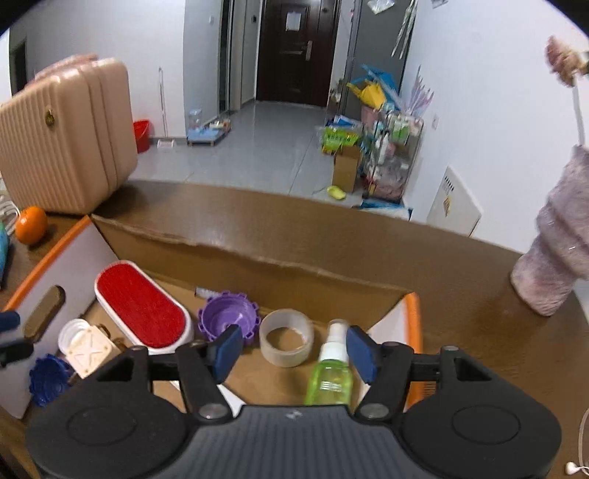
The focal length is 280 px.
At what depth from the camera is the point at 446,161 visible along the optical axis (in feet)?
3.750

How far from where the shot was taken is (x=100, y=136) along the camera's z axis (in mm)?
283

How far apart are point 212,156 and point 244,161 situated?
13.12 inches

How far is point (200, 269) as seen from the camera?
0.242m

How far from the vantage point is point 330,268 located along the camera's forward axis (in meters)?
0.315

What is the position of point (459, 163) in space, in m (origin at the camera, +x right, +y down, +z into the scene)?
(0.736, -0.450, 1.004)

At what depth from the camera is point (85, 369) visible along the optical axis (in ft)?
0.517

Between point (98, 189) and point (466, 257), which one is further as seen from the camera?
point (466, 257)

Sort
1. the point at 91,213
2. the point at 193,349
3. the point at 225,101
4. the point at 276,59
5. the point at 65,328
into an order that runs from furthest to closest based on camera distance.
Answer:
the point at 276,59
the point at 225,101
the point at 91,213
the point at 65,328
the point at 193,349

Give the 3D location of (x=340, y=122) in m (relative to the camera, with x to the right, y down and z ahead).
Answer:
(0.448, -1.389, 2.424)

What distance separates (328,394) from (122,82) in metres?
0.477

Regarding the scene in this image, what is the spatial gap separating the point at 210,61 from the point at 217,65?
0.191 m

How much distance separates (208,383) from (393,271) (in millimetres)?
289

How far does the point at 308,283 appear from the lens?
22.2cm

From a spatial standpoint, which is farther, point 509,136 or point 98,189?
point 509,136

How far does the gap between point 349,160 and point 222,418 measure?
196.0 cm

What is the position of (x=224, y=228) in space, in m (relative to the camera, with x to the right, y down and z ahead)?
(-0.093, -0.047, 0.349)

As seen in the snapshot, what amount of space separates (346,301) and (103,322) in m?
0.240

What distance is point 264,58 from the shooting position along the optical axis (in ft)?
11.293

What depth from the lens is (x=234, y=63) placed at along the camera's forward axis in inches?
114.70

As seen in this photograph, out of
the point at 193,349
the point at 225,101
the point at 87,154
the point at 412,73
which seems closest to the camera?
the point at 193,349

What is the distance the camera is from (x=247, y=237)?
1.116ft

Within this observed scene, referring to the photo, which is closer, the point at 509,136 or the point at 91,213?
the point at 91,213
